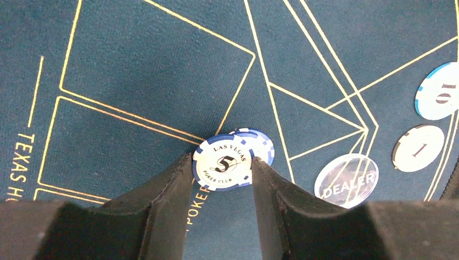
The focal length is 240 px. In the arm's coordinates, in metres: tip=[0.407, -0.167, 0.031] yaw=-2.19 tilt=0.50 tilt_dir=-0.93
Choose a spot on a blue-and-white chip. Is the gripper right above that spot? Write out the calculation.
Blue-and-white chip: pixel (223, 154)
Spot straight below the gripper: (221, 160)
Gap right in the picture ≈ 0.001 m
Gap up in the picture ≈ 0.006 m
Picture right, in the arm's axes = (cos(yaw), sin(yaw)) = (cos(-2.19), sin(-2.19)) = (-0.580, -0.814)
Picture up, in the arm's axes = (-sin(yaw), cos(yaw)) = (0.814, -0.580)
Move = gap right * picture right + gap up * picture up = 0.001 * (-0.580, -0.814) + 0.006 * (0.814, -0.580) = (0.004, -0.004) m
New position = tip + move = (0.407, -0.167) + (0.004, -0.004) = (0.411, -0.171) m
Distance to move = sqrt(0.004^2 + (-0.004)^2) = 0.006 m
Lined up (within 0.02 m)? 0.006 < 0.02, so yes
